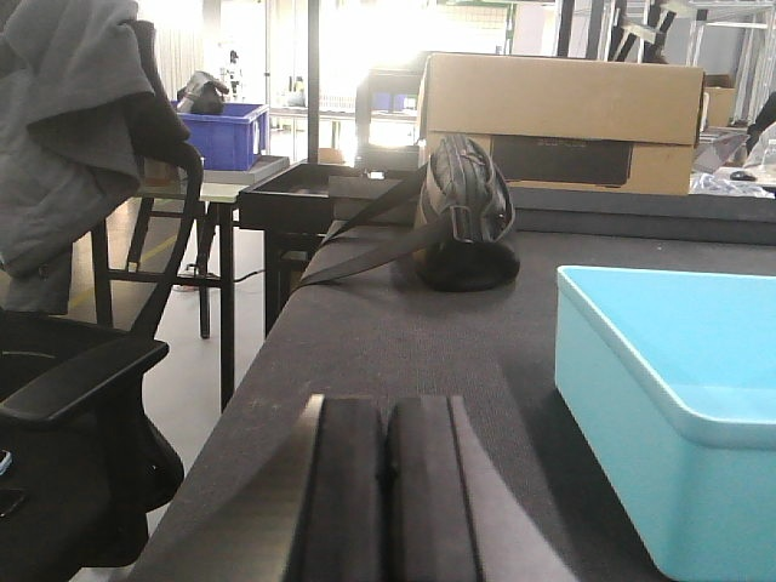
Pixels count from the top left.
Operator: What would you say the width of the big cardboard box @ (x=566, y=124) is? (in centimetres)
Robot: I'd say 20.4 cm.
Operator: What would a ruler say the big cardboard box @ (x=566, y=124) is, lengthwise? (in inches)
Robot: close to 17.3 in
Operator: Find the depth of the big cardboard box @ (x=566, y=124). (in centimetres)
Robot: Somewhere near 97.6 cm.
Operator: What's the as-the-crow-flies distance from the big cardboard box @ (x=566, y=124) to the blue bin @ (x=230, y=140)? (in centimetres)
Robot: Approximately 98.4 cm.
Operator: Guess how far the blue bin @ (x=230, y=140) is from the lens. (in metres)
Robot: The camera is 1.651 m from the blue bin @ (x=230, y=140).
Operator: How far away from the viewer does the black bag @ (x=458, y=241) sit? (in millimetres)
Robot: I'd estimate 700 mm.
